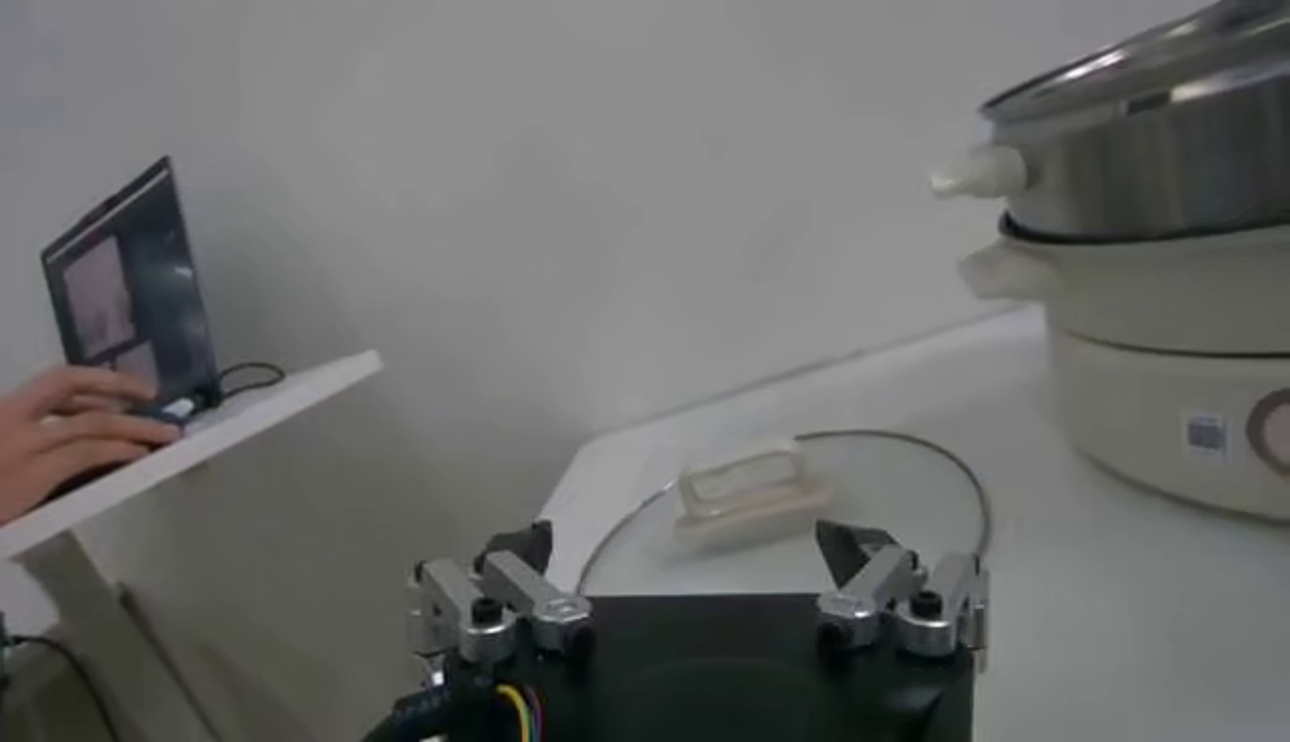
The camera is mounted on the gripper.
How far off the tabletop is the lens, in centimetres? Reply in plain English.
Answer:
It's 25.2 cm up.
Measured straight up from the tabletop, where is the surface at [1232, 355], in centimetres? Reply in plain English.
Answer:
Its height is 9.3 cm.
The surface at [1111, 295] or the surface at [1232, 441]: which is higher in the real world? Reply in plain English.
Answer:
It's the surface at [1111, 295].
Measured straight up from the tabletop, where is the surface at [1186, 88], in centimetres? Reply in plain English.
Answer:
It's 21.0 cm up.
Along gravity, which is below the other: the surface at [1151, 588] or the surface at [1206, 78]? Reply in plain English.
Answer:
It's the surface at [1151, 588].
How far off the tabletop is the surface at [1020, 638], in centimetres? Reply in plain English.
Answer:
It's 0.0 cm up.
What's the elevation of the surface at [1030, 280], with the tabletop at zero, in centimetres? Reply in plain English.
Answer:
It's 13.0 cm up.
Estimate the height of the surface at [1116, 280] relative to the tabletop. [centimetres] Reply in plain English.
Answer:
It's 13.1 cm up.
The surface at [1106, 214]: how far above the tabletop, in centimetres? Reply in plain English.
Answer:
Its height is 16.3 cm.
